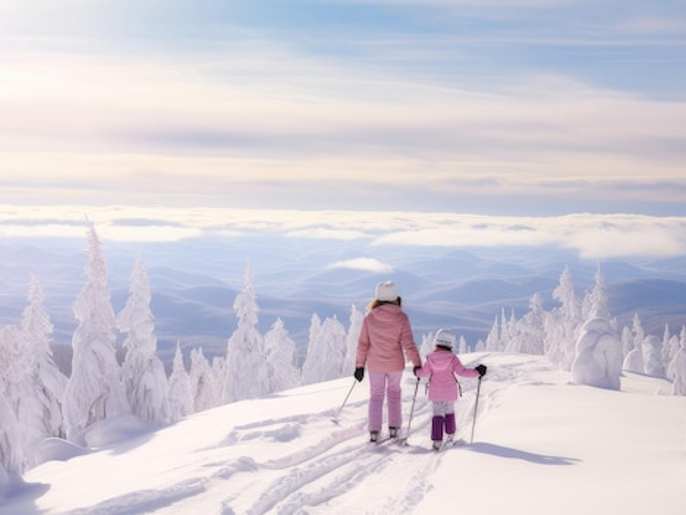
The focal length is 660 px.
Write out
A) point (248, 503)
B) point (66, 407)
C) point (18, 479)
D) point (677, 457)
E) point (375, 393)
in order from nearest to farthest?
point (248, 503) → point (677, 457) → point (375, 393) → point (18, 479) → point (66, 407)

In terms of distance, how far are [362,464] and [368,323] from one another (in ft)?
8.83

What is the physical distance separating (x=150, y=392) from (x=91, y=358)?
3.41 meters

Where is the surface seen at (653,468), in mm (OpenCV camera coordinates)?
(3966, 2704, 8649)

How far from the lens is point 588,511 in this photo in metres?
6.80

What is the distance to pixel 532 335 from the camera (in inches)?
3091

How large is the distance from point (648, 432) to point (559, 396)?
562 cm

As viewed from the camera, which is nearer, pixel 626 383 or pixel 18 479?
pixel 18 479

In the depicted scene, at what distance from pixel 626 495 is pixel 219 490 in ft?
15.9

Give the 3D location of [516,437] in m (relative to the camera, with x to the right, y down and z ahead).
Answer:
(3.11, 3.24, 12.03)

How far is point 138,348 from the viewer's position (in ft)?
114

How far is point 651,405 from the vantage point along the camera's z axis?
16087mm

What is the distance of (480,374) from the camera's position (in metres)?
11.2

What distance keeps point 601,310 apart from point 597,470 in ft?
165

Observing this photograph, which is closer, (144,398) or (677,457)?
(677,457)

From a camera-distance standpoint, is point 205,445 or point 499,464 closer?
point 499,464

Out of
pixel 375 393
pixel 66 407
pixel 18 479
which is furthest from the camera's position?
pixel 66 407

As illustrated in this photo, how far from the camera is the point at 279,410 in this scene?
49.8 feet

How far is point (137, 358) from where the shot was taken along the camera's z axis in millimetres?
34581

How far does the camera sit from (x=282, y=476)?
29.3ft

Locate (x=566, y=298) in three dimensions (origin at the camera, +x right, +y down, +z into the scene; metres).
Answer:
(22.22, 4.09, 66.89)

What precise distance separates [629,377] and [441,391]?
30736 millimetres

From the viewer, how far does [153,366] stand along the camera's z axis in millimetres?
34366
